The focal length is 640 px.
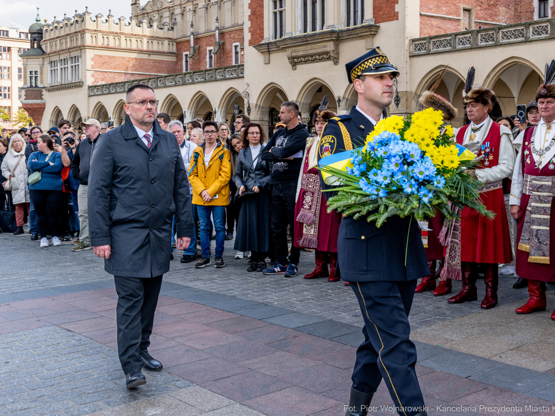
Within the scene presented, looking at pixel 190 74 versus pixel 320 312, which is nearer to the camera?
pixel 320 312

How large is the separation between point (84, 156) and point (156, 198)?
245 inches

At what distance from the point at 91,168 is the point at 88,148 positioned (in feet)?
20.0

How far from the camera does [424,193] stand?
3.01 metres

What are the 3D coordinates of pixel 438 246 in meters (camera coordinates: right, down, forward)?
(1.80, 0.43, 7.08)

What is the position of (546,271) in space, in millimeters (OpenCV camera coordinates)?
(2498, 589, 5910)

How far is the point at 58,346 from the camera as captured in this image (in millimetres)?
5085

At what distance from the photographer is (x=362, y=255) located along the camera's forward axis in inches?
127

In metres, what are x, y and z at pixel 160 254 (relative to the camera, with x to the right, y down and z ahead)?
(-0.80, 0.32, 4.36)

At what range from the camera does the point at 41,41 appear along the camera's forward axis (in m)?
53.7

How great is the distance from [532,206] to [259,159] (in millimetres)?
3734

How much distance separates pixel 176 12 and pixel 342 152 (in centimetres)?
5094

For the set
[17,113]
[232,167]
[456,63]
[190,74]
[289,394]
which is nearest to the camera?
[289,394]

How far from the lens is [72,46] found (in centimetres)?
4850

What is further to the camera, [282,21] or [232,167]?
[282,21]

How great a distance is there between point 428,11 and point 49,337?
24.4 m

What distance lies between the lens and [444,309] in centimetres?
627

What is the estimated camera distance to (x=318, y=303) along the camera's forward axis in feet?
21.5

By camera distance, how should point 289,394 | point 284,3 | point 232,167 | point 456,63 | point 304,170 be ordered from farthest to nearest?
1. point 284,3
2. point 456,63
3. point 232,167
4. point 304,170
5. point 289,394

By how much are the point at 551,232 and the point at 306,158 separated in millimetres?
3026

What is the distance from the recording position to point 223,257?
32.5 feet

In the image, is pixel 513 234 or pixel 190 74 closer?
pixel 513 234

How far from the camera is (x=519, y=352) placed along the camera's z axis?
15.6 ft
